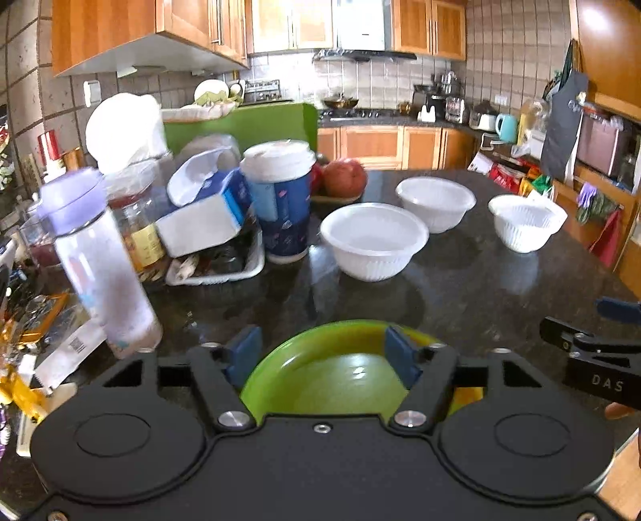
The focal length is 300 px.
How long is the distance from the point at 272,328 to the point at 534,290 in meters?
0.354

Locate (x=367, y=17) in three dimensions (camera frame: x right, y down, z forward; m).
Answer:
(0.421, -2.365, 2.174)

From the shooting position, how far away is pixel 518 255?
0.415 meters

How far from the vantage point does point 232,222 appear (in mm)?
357

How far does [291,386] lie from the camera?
0.244m

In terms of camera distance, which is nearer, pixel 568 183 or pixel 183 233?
pixel 183 233

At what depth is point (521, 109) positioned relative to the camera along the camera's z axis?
189.8 cm

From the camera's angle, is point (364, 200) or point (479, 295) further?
point (364, 200)

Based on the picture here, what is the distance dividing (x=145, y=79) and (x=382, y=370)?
1.520 metres

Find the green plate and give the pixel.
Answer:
(341, 373)

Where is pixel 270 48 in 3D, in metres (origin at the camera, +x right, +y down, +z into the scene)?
(-0.501, -1.987, 2.256)

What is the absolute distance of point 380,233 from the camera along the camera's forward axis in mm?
418

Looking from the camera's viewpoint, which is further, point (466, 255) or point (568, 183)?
point (568, 183)

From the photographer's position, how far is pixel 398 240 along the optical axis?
0.406 m

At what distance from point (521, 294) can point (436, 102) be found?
3.009 m

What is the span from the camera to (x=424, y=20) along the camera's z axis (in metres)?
2.185

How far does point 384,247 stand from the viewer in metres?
0.418

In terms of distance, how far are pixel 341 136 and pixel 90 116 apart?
2226mm
